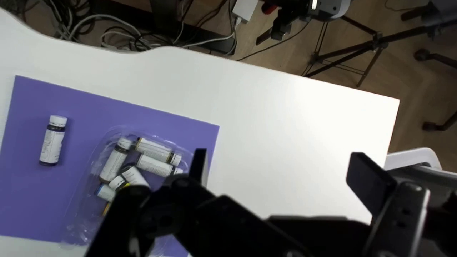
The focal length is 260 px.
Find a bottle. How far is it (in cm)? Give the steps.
Position in the image: (54, 134)
Edge pixels: (47, 165), (59, 115)
Span in the image = √((59 - 47)² + (165 - 115)²) = 51 px
Real span ≈ 7.9 cm
Distance from the camera = focal length × real span / span in the image = 260 × 7.9 / 51 = 40.3 cm
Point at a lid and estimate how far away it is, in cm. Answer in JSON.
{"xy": [58, 120], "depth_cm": 39.8}
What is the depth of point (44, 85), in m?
0.41
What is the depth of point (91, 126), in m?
0.43
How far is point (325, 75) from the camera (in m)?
1.50
